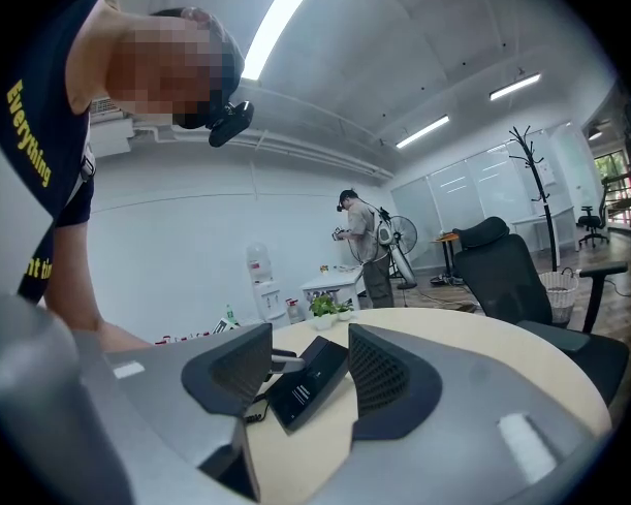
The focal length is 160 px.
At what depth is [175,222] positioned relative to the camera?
1.476m

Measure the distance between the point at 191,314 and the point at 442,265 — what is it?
5.028 metres

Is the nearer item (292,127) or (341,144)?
(292,127)

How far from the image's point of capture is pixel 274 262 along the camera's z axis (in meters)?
2.148

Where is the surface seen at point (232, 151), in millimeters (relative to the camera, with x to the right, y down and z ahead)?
(-1286, -1591, 2002)

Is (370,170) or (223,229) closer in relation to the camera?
(223,229)

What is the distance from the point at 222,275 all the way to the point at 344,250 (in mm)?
2131

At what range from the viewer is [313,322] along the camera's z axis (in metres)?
0.689

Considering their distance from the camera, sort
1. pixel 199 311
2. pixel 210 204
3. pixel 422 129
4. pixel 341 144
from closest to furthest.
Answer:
1. pixel 199 311
2. pixel 210 204
3. pixel 422 129
4. pixel 341 144

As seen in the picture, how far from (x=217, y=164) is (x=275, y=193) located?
3.219 feet

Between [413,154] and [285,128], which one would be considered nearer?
[285,128]

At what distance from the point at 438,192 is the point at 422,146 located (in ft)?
4.217

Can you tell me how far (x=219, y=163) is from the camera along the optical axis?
1866mm

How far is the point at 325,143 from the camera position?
2.931 metres

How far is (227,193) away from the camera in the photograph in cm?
190.0

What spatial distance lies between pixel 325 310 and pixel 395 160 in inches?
190.52

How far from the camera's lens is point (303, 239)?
97.88 inches

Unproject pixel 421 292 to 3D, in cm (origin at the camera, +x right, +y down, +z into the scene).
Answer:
(178.5, 67.8, 230.6)

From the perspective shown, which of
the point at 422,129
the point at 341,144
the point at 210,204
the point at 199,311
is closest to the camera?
the point at 199,311

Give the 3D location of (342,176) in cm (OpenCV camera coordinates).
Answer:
(63.2, -177.4, 338.2)

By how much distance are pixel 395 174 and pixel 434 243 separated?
2.186 m

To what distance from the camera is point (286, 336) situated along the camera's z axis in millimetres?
612

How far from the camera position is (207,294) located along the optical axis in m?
1.599
